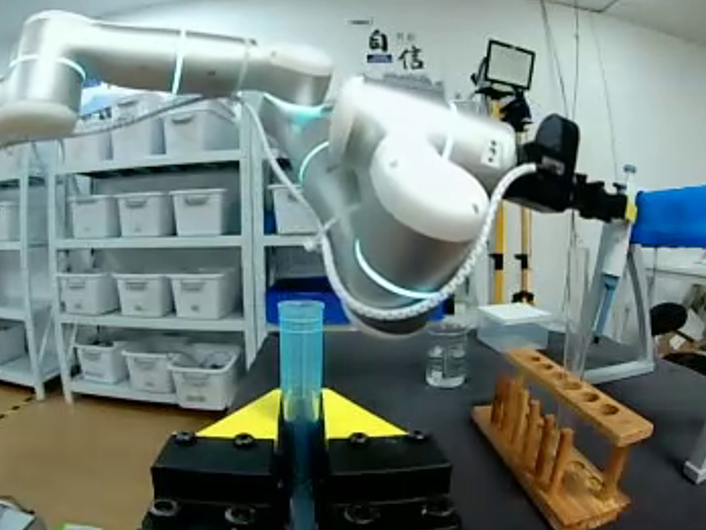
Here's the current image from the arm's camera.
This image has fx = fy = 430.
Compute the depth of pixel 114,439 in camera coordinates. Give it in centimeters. Estimated at 170.1 centimeters.
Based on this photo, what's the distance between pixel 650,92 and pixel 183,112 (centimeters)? It comes to 338.7 centimeters.
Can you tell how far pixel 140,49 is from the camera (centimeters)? Depth: 49.3 centimeters.
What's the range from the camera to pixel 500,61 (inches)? About 68.2 inches.
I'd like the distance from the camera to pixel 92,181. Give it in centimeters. The camera is 238.7 centimeters from pixel 92,181.
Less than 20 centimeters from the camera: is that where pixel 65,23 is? no
